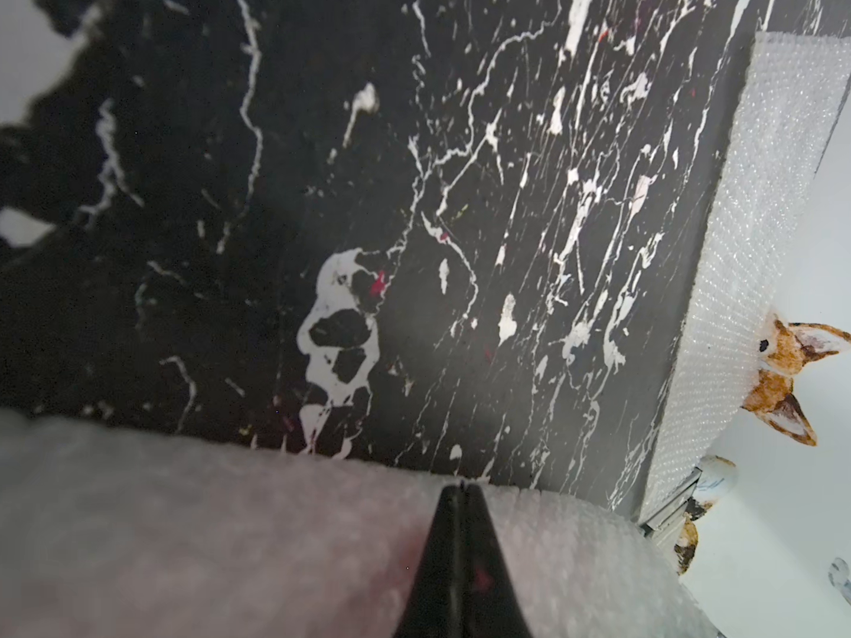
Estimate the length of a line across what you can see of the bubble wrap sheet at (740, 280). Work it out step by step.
Physical span ~ 41.8 cm
Edge pixels: (687, 474), (809, 36)
Span in pixels = sqrt((809 - 687)**2 + (474 - 36)**2) = 455 px
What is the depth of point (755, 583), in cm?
53.9
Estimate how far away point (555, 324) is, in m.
0.18
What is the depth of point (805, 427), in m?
0.52
